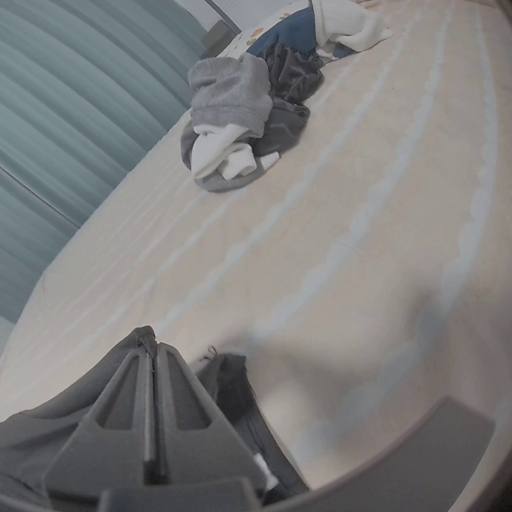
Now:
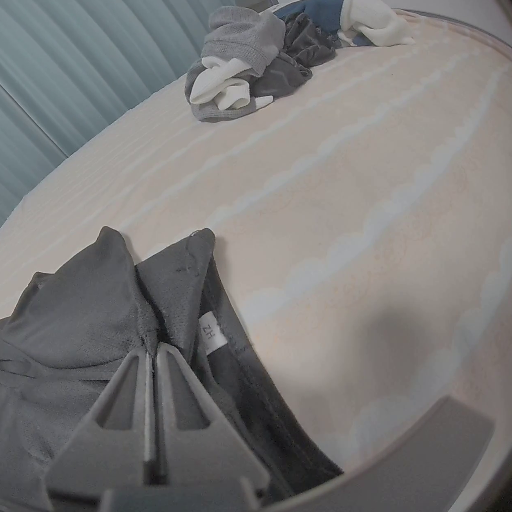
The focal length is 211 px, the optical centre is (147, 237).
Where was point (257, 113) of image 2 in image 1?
[267, 177]
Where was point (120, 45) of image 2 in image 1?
[107, 112]
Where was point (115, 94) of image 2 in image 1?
[112, 159]
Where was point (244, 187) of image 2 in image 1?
[279, 291]
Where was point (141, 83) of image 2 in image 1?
[134, 143]
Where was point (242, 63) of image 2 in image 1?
[239, 128]
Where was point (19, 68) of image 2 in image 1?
[17, 149]
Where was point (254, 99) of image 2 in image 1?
[259, 160]
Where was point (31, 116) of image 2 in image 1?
[37, 193]
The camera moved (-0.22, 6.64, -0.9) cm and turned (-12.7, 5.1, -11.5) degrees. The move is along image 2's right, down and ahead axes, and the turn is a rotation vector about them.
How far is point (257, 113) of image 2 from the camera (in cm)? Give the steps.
In image 1: (267, 177)
Lens distortion: too large to triangulate
Depth ≈ 23.1 cm
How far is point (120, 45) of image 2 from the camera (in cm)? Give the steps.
In image 1: (107, 112)
Lens distortion: too large to triangulate
Depth ≈ 103.8 cm
